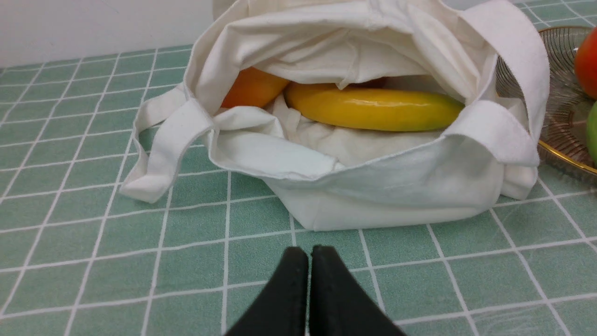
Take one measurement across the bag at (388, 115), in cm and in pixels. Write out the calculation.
Real size ≈ 34.1 cm
Opposite edges: (136, 115), (544, 115)
Size in pixels = 544 - 136 = 408 px
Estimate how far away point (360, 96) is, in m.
0.35
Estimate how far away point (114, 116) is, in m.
0.44
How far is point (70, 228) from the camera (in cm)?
32.7
